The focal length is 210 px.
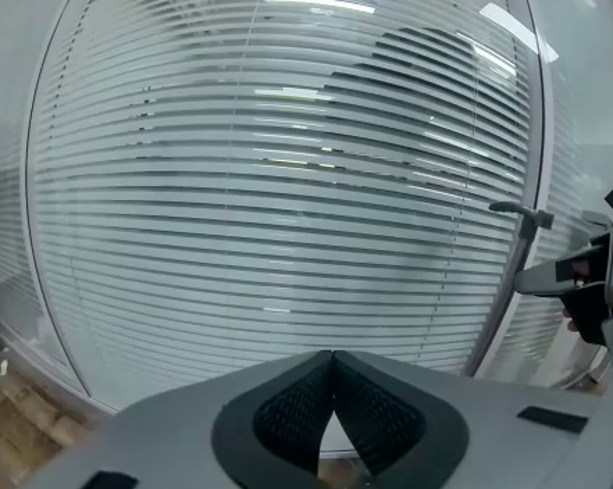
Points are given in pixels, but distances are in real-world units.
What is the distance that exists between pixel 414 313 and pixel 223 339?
33.4 centimetres

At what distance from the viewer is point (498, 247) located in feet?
0.96

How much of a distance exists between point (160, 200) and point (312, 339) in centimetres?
32.3

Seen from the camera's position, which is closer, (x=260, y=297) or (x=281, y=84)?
(x=281, y=84)

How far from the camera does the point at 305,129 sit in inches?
10.35

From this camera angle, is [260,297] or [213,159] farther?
[260,297]

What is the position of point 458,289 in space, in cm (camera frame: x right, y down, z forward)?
(26.9, 8.2, 31.3)

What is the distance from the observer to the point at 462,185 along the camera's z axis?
0.27 meters

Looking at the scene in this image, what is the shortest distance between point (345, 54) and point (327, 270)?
31.5cm

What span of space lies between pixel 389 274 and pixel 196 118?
0.36 meters

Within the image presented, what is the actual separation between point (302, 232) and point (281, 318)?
14.3 centimetres

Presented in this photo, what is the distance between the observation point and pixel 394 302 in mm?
318

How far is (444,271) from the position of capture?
1.002 feet

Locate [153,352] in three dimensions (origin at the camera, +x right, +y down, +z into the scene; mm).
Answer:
(-307, 208, 348)

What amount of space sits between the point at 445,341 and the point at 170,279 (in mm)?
513

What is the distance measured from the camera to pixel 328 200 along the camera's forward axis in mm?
285

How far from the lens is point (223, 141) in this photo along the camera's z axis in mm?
269

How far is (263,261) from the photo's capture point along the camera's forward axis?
30.5cm

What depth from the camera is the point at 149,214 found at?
0.959 feet

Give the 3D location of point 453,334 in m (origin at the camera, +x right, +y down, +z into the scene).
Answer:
(0.288, 0.180, 0.336)
